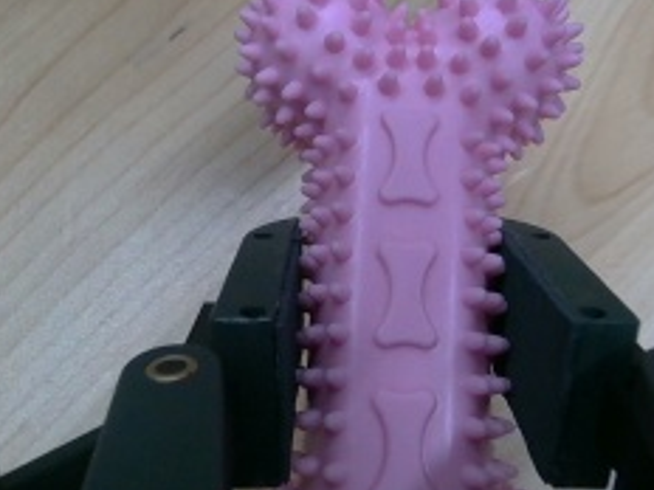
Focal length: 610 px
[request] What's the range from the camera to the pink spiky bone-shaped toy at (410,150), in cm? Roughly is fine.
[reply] 8
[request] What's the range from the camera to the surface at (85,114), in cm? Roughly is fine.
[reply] 16
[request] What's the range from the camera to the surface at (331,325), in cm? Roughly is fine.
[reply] 8
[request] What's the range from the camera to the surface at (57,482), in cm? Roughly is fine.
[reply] 7
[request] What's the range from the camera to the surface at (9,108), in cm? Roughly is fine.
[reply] 16
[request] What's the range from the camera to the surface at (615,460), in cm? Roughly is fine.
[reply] 8
